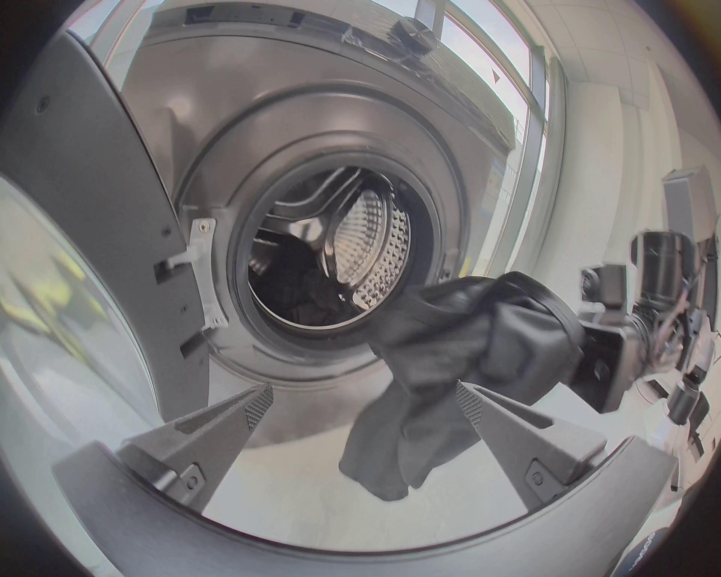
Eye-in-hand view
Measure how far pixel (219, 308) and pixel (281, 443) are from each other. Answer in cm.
41.3 cm
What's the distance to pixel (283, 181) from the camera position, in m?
0.168 m
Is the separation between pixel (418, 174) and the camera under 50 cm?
Yes
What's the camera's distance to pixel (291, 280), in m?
0.395 m
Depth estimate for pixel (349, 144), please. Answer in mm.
179 mm
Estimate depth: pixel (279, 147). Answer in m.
0.153 m
